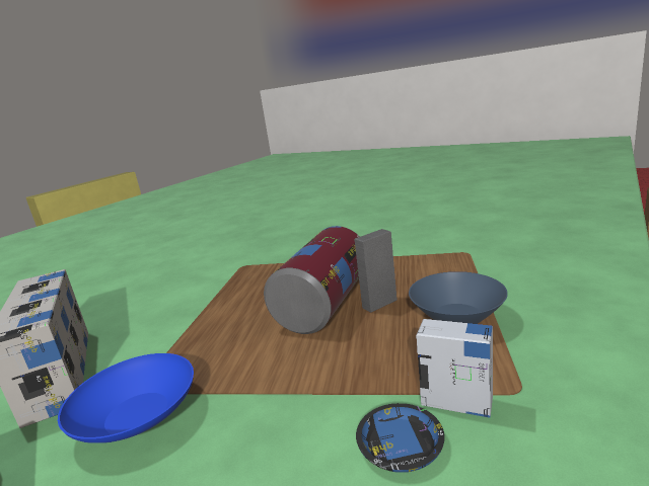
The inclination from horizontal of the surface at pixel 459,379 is 90 degrees.
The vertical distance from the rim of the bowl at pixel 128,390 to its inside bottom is 20 mm.
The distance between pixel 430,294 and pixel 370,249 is 71 mm.
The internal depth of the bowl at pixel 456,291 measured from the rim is 24 mm.
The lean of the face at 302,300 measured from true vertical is 0 degrees.
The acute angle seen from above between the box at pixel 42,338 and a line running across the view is 64 degrees.
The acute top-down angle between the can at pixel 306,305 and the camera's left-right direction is 68 degrees.
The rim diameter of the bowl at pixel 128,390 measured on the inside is 89 mm.
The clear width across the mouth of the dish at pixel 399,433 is 46 mm.
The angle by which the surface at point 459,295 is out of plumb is 43 degrees.
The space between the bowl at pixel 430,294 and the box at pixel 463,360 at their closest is 57 mm.
